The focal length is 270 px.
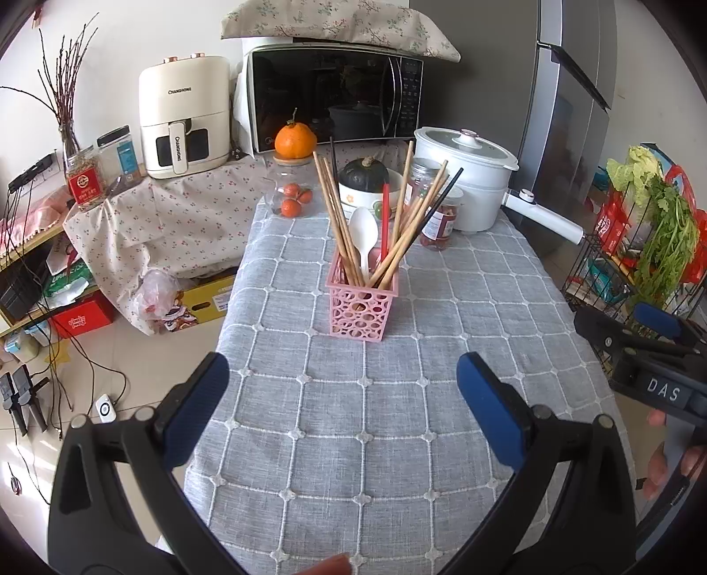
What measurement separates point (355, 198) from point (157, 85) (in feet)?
1.688

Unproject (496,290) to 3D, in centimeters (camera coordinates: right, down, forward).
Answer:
(26.9, 2.1, 41.7)

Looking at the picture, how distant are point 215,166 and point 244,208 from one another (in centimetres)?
13.4

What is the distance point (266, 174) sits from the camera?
620 millimetres

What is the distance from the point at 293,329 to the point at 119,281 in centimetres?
59.1

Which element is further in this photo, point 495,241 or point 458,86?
point 458,86

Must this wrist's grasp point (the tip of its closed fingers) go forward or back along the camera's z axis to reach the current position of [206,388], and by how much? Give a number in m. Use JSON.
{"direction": "back", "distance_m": 0.047}

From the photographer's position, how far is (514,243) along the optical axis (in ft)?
1.699

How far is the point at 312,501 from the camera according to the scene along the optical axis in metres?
0.193

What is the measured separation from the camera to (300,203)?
0.590 m

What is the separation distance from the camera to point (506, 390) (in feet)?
0.243

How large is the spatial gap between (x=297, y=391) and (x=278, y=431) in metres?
0.054

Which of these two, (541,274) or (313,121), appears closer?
(541,274)

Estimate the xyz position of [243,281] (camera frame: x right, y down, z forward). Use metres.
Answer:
(-0.159, 0.004, 0.420)

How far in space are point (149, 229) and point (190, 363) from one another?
36.3cm

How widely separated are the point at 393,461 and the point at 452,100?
933mm

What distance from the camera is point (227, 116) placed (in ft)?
1.753

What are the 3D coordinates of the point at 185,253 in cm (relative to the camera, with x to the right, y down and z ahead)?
(-39.4, -6.2, 60.6)

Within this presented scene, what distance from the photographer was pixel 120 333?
2.151ft

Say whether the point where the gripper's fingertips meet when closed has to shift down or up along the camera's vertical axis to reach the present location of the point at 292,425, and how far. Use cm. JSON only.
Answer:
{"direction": "down", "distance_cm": 12.2}

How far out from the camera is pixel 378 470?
22.1 centimetres

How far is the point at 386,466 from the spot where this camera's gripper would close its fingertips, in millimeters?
188

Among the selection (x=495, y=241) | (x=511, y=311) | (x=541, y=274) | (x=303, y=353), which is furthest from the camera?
(x=495, y=241)

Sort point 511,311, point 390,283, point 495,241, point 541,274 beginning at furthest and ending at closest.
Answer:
1. point 495,241
2. point 541,274
3. point 511,311
4. point 390,283

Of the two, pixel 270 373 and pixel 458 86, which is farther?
pixel 458 86

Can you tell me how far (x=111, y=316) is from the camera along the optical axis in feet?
2.209

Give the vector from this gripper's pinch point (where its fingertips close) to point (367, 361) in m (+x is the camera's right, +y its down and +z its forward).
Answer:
(0.032, 0.067, 0.192)
